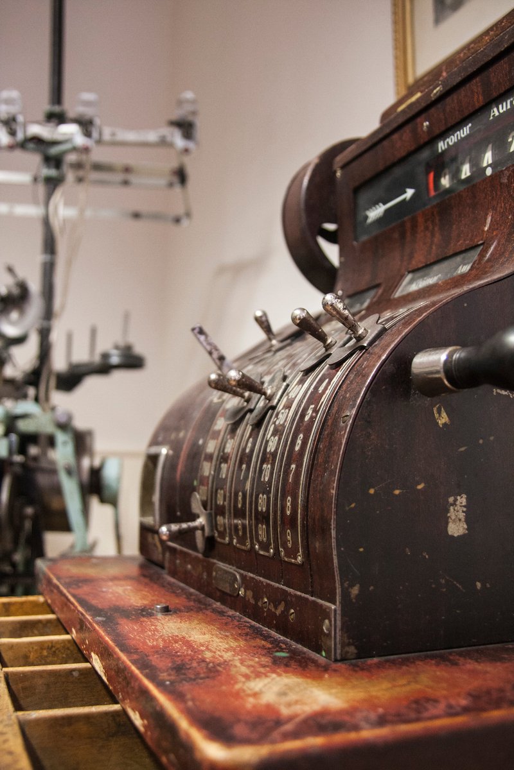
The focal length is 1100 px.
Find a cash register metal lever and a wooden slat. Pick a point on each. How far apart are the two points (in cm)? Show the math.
Cash register metal lever: at (193, 526), depth ≈ 90.6 cm
Wooden slat: at (56, 686), depth ≈ 82.7 cm
Difference in the image plane ≈ 14.8 cm
Depth difference = 90.6 - 82.7 = 7.9 cm
Distance = √(difference in the image plane² + depth difference²) = √(14.8² + 7.9²) = 16.8 cm
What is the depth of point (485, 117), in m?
0.842
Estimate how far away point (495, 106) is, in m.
0.833
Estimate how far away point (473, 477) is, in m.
0.754
